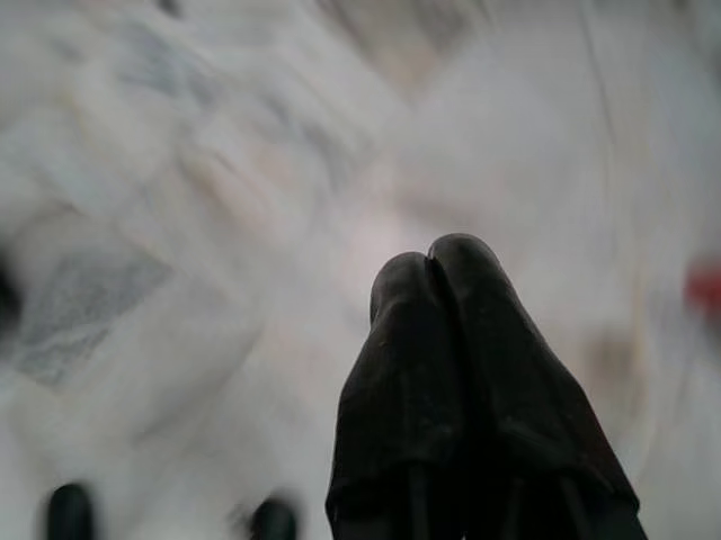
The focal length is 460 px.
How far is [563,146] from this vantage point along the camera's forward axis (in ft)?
2.824

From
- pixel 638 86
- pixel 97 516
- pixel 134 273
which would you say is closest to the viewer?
pixel 97 516

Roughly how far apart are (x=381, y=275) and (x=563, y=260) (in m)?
0.807

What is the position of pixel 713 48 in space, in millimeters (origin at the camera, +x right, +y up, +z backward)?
(735, 448, -938)

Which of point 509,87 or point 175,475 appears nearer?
point 175,475

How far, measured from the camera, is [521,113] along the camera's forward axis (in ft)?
2.858

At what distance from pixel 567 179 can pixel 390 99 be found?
1.198 ft

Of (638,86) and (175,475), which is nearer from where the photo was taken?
(175,475)

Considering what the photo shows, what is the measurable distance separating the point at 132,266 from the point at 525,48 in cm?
84.9

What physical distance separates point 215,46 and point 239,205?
33.3 centimetres

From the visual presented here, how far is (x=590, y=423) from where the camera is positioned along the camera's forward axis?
6.4cm

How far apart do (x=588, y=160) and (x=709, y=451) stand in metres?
0.544

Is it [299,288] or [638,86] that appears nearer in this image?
[299,288]

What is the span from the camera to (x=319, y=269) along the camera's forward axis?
29.56 inches

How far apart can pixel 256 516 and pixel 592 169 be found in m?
0.820

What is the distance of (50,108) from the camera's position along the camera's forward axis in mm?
828

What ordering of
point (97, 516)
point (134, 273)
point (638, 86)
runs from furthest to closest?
point (638, 86)
point (134, 273)
point (97, 516)

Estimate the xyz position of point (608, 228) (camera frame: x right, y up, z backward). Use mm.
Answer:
(460, 66, -832)

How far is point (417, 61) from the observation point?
883 mm

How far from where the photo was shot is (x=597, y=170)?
2.804 feet

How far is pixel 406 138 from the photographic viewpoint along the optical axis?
840mm

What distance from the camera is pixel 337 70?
0.866 meters

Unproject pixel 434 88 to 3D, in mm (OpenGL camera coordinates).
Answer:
(143, 340, -871)
